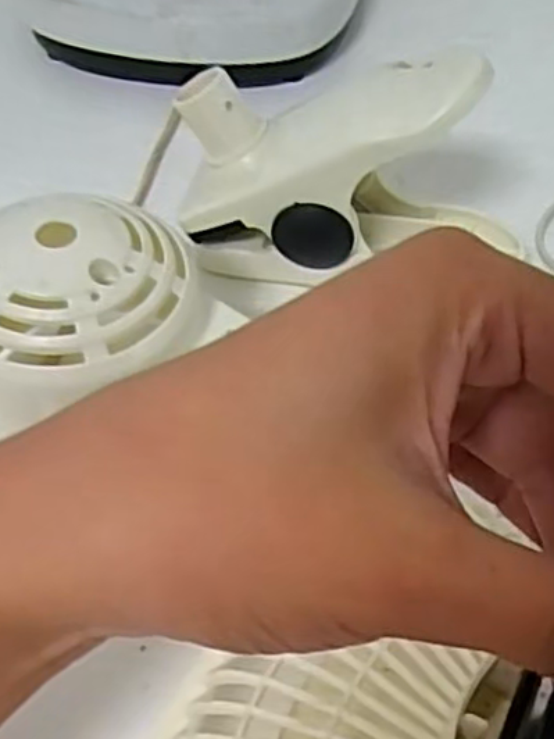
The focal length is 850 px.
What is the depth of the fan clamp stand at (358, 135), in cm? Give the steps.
Edges: (174, 107), (491, 80)
True size ≈ 12.9 cm
Size in the image = √((491 − 174)² + (107 − 80)²) = 318 px
Depth = focal length × true size / size in the image = 850 × 12.9 / 318 = 34.5 cm
